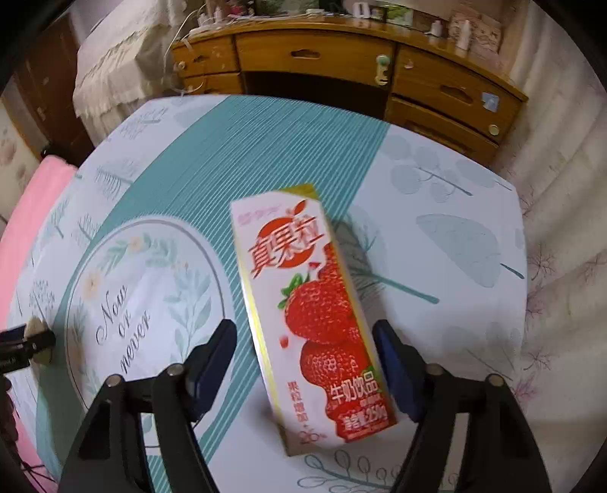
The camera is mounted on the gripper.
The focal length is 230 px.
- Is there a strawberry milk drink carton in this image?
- yes
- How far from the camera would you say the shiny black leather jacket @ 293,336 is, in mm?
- no shiny black leather jacket in this image
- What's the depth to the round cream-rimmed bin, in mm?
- not in the image
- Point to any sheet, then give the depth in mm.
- 436,243, 156 millimetres
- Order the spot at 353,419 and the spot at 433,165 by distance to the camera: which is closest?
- the spot at 353,419
